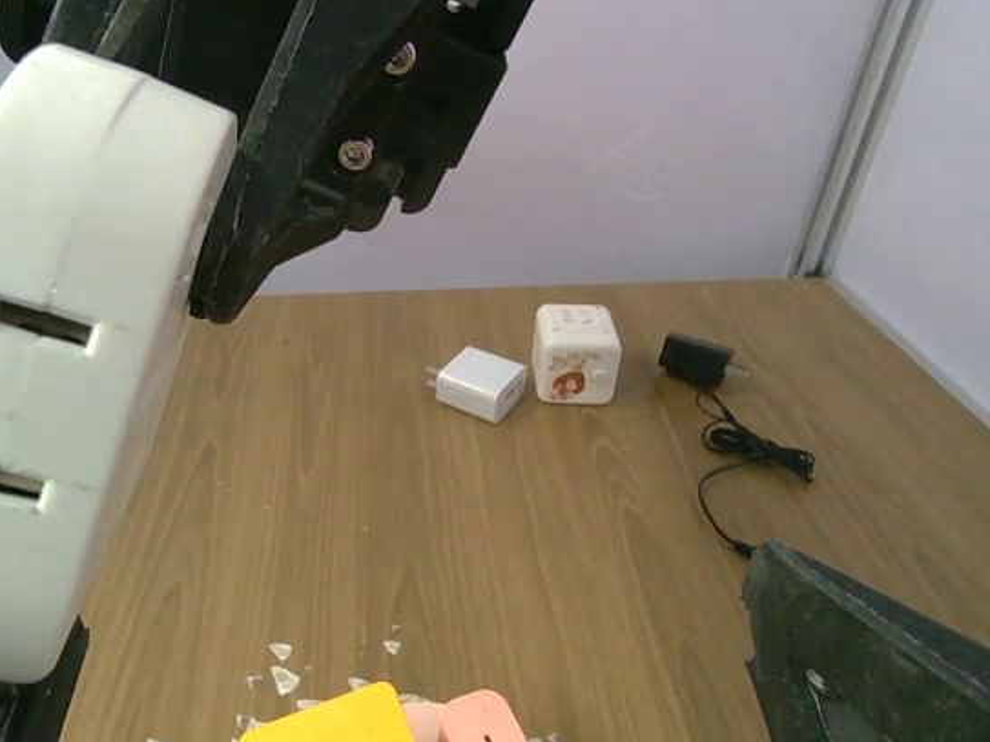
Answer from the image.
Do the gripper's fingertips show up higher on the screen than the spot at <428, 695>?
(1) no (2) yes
2

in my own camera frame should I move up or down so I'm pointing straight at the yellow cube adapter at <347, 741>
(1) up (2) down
2

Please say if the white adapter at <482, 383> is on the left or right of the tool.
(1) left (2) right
2

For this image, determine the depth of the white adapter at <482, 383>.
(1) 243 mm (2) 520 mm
2

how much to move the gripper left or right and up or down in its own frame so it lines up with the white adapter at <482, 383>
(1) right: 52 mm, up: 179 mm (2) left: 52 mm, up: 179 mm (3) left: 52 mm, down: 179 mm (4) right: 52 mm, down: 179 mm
4

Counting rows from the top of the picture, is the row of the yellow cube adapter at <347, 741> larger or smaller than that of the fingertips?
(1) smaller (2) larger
2

